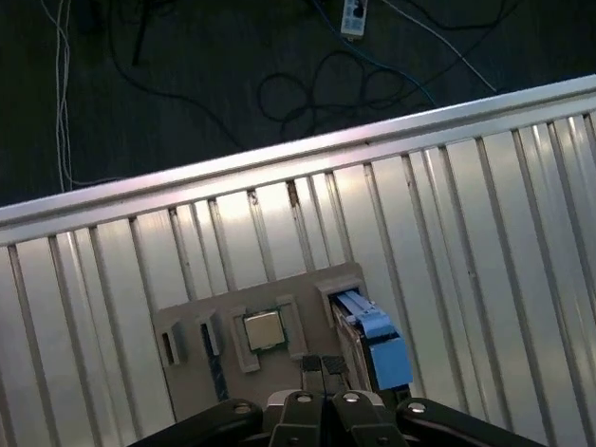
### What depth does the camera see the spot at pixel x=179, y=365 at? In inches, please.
14.1

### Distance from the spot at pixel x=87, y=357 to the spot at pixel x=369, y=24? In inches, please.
50.8

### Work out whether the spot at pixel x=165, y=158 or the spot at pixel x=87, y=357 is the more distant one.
spot at pixel x=165, y=158

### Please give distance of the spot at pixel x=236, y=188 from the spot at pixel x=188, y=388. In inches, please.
7.9

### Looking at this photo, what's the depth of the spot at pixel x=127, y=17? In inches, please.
48.4

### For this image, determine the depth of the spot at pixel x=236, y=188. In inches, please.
14.8

